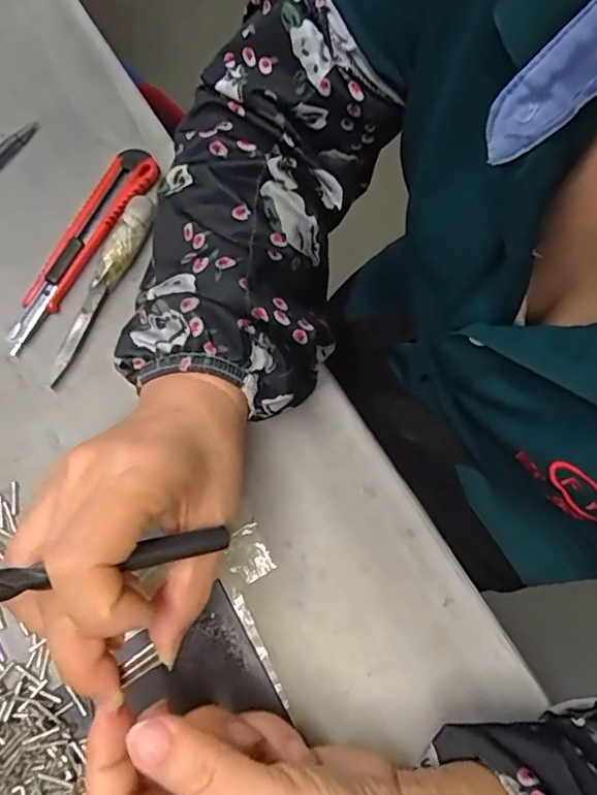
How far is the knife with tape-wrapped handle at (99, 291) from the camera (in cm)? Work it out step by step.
Opposite edges: (157, 187), (50, 375)
Real span parallel to the image plane ≈ 12.0 cm
Apparent span = √((157 − 50)² + (375 − 187)²) = 216 px
Focal length ≈ 580 px
Depth = focal length × real span / apparent span = 580 × 12.0 / 216 = 32.2 cm
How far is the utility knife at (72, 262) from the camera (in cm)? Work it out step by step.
Opposite edges: (150, 154), (8, 342)
Real span parallel to the image plane ≈ 13.5 cm
Apparent span = √((150 − 8)² + (342 − 154)²) = 236 px
Depth = focal length × real span / apparent span = 580 × 13.5 / 236 = 33.2 cm
